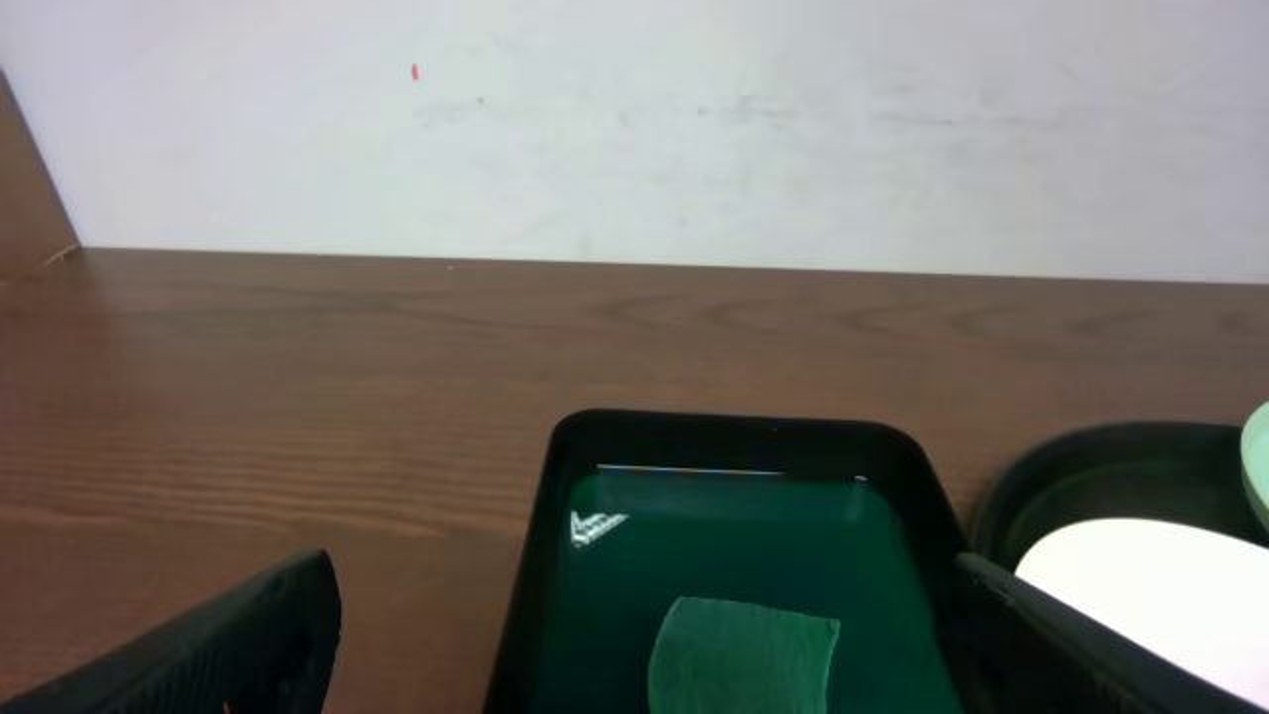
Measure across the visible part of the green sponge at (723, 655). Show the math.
True size ~ 6.6 cm
Edge pixels: (653, 655), (831, 655)
Size in pixels = 831 - 653 = 178 px
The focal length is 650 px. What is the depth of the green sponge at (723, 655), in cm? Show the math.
Distance from the camera = focal length * true size / size in pixels = 650 * 6.6 / 178 = 24.1 cm
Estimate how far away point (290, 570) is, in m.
0.083
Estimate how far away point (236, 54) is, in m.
0.511
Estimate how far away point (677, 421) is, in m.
0.335
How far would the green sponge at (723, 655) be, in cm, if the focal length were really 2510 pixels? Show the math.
Distance from the camera = focal length * true size / size in pixels = 2510 * 6.6 / 178 = 93.1 cm
